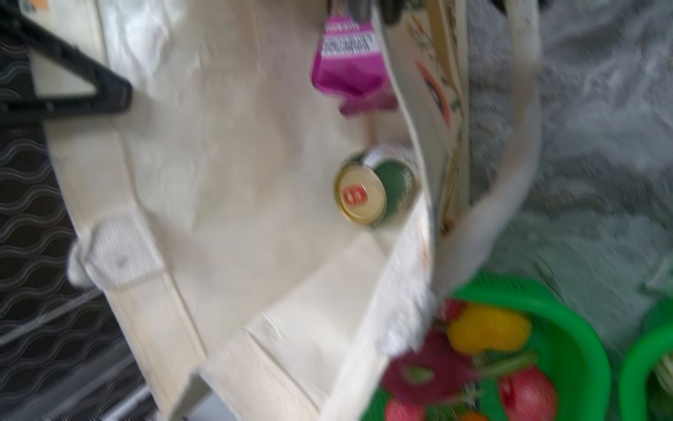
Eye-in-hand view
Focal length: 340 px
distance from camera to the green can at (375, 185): 28.9 centimeters
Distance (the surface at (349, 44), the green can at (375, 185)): 10.7 centimeters
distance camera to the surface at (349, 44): 24.2 centimeters
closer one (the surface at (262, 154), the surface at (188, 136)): the surface at (188, 136)
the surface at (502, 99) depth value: 31.2 centimeters
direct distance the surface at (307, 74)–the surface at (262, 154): 8.1 centimeters
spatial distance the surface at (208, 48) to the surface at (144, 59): 3.8 centimeters
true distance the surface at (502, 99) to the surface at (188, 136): 27.8 centimeters
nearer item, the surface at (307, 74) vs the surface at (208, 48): the surface at (208, 48)
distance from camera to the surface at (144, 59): 19.8 centimeters
